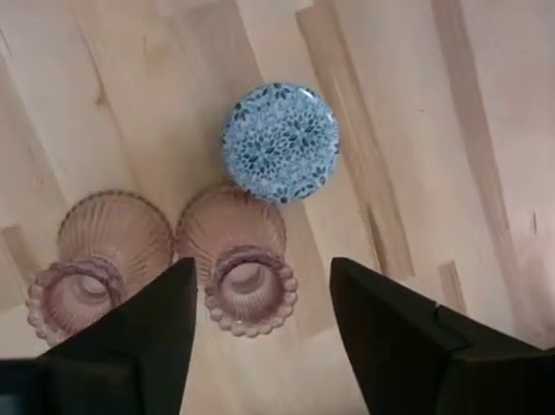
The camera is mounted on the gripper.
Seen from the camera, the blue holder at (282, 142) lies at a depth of 19.9 centimeters.
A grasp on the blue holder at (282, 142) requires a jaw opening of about 6.1 centimeters.
